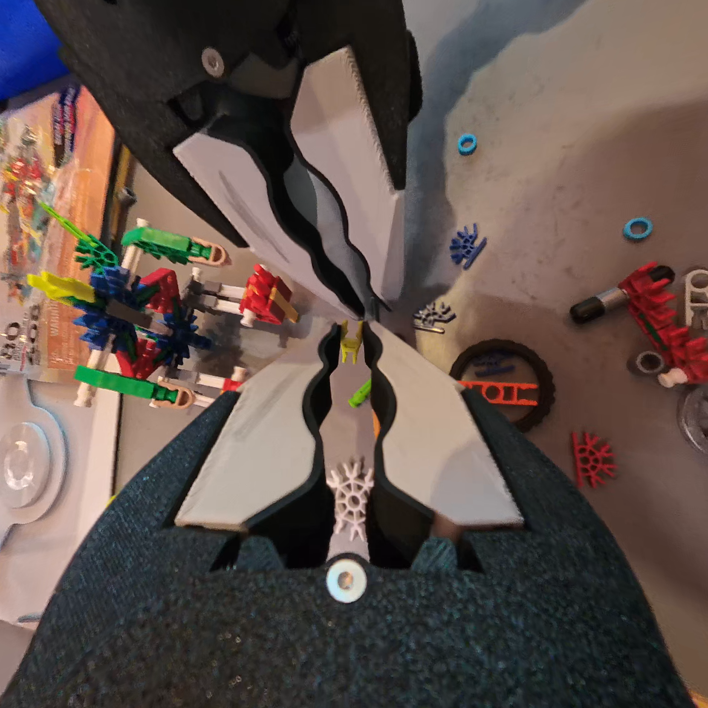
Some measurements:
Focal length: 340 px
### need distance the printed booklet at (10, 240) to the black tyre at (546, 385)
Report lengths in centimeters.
43.0

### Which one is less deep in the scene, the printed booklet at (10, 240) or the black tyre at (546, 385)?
black tyre

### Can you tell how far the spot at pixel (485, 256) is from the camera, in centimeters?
17.4

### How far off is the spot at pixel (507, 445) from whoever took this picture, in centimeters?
7.8

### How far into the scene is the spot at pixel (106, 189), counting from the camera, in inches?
10.2

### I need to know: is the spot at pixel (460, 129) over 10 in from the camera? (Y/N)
N

